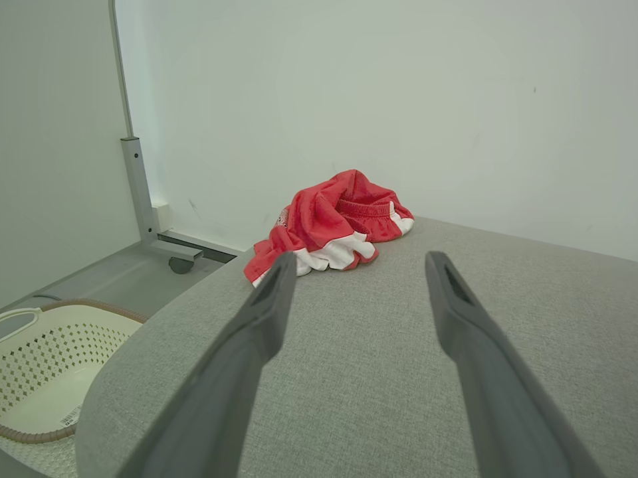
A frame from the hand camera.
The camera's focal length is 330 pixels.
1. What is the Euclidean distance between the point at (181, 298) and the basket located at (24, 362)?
47 centimetres.
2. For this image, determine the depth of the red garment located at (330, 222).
38 centimetres.
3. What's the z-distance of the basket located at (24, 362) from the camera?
62 centimetres.
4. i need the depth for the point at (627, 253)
57 centimetres.
